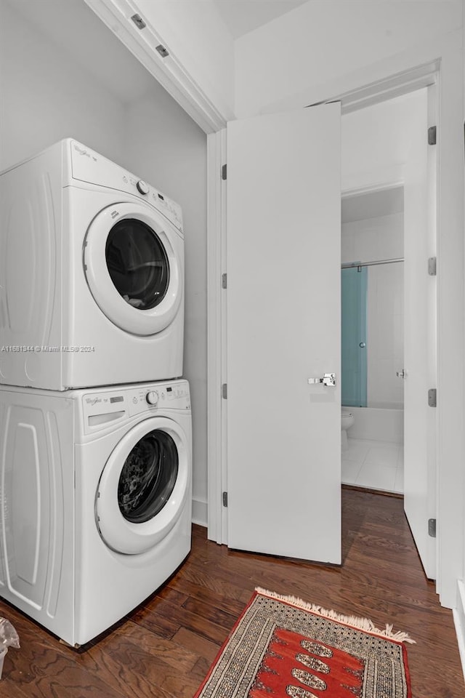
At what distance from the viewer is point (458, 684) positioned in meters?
1.10

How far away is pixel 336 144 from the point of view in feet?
5.50

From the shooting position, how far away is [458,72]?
144cm

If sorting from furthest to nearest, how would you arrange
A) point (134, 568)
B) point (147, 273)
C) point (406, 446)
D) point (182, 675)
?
point (406, 446) → point (147, 273) → point (134, 568) → point (182, 675)

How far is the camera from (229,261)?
6.12 feet

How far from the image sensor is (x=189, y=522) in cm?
173

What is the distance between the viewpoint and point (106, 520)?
4.06 feet

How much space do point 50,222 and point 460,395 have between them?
65.1 inches

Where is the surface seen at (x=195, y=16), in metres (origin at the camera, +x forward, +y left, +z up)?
(1.66, 0.17, 1.51)

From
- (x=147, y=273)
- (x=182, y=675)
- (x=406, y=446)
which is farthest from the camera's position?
(x=406, y=446)

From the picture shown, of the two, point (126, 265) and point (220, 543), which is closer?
point (126, 265)

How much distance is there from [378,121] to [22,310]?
2667 millimetres

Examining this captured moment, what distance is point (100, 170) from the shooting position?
133cm

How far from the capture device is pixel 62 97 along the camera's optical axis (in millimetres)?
2029

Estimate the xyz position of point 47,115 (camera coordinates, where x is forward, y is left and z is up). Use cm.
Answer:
(194, 98, 123)

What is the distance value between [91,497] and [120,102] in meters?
2.43

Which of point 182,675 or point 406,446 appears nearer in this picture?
point 182,675

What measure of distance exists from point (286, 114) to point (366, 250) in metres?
2.37

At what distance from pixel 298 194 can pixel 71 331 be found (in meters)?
1.20

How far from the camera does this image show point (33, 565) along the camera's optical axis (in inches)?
52.1

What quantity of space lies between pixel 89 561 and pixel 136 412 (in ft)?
1.65

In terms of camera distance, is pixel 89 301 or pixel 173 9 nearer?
pixel 89 301

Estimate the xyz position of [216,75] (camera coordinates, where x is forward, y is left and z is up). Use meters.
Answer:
(1.81, 0.08, 1.35)
